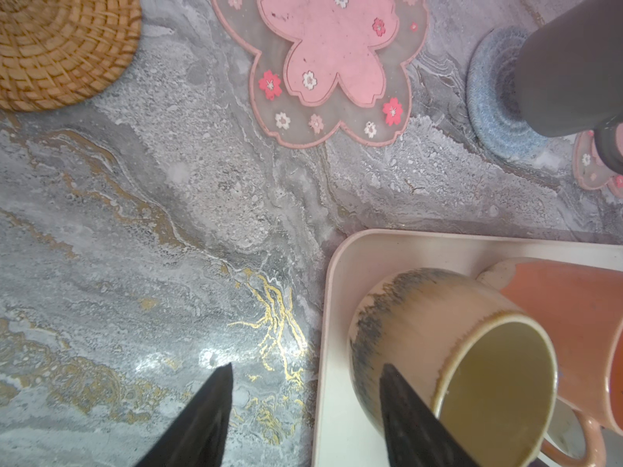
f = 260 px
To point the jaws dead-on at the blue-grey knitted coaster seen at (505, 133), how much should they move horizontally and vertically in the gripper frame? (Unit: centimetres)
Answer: 17.4 cm to the right; 5.5 cm up
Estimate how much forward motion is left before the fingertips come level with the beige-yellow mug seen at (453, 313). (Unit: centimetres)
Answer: around 3.2 cm
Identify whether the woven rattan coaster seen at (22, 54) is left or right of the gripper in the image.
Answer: left
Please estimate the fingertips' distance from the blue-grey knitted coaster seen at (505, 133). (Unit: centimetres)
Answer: around 25.2 cm
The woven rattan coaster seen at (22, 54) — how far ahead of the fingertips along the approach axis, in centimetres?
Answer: around 9.0 cm
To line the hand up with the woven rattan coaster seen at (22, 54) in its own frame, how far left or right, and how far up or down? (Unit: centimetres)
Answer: 13.6 cm to the left; 10.2 cm up
